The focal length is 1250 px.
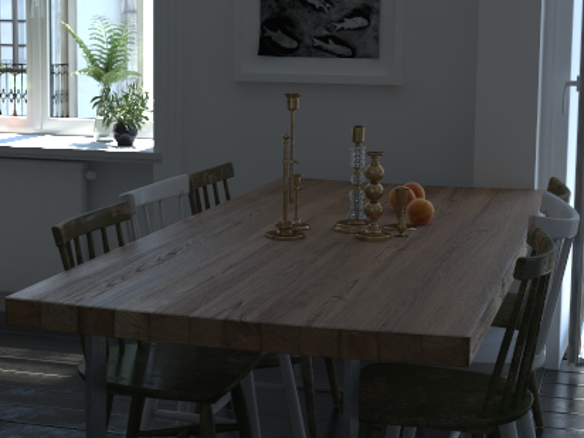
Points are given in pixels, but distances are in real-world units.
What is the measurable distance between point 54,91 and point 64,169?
24.5 inches

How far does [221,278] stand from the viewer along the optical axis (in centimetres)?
299

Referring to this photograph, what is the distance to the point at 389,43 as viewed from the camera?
485 cm

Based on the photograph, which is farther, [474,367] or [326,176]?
[326,176]

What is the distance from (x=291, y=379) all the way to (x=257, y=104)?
153 cm

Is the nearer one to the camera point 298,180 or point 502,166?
point 298,180

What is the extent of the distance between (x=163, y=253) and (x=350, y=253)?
19.6 inches

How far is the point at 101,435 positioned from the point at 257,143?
2336 mm

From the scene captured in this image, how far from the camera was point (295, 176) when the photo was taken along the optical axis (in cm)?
367

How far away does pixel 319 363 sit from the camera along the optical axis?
4.87m

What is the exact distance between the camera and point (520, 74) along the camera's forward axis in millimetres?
4536

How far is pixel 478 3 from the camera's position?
4733 millimetres

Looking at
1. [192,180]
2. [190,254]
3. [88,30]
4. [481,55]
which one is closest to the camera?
[190,254]

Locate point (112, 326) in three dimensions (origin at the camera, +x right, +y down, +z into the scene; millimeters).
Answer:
(-383, 229, 2666)

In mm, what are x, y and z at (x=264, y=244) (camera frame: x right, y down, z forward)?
(-77, 69, 3436)

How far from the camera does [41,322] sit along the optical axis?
2712 mm

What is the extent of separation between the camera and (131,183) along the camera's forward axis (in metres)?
5.36

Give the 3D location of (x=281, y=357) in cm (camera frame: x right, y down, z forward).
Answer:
(-3, 42, 383)

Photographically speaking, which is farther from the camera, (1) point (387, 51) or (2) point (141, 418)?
(1) point (387, 51)

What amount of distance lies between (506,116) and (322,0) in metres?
0.88

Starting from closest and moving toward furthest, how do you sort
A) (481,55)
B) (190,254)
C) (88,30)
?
(190,254)
(481,55)
(88,30)

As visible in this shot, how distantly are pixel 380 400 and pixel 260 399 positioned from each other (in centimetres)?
150

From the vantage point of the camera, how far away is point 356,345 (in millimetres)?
2527
